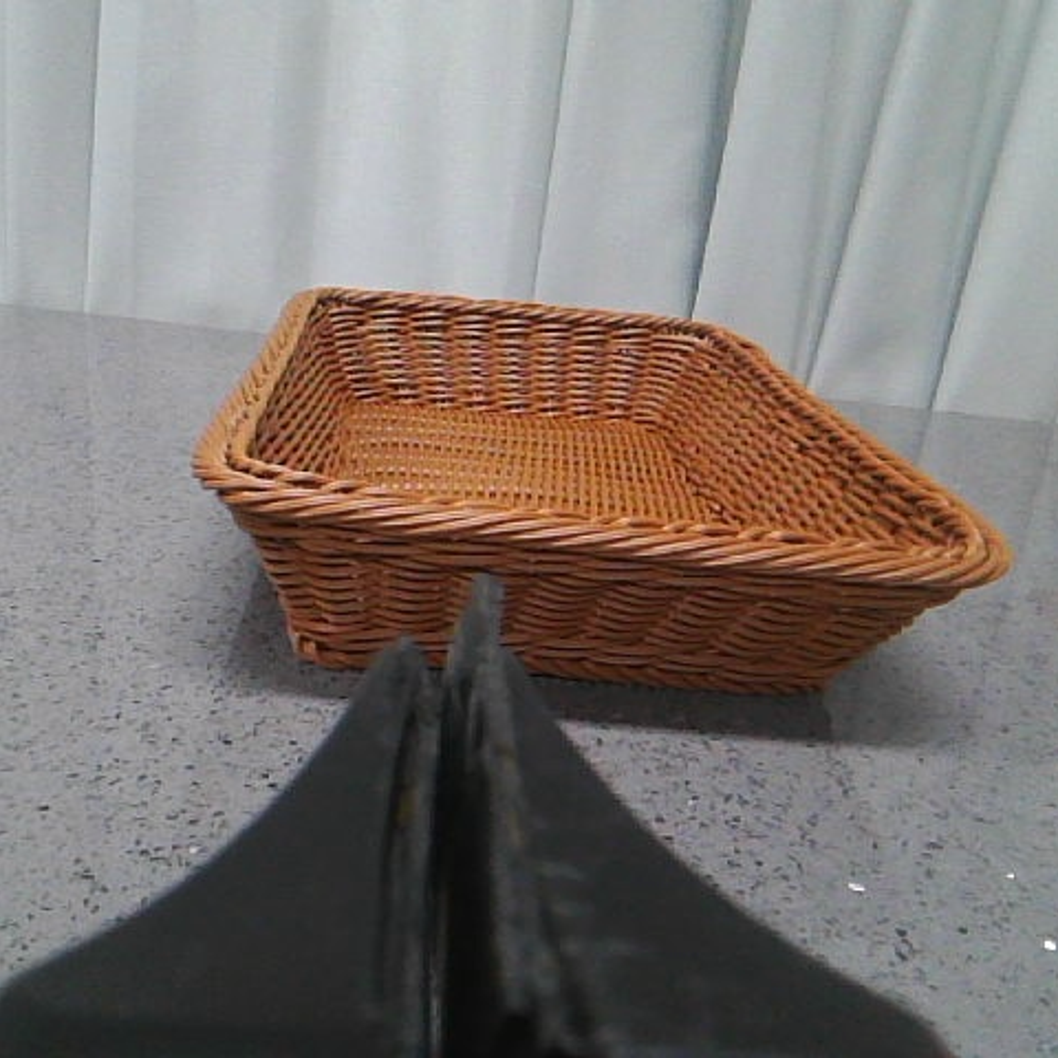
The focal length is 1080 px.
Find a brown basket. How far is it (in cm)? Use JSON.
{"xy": [794, 545], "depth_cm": 29.7}
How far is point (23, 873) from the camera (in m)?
0.24
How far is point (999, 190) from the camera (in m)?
0.76
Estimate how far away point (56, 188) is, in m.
0.75
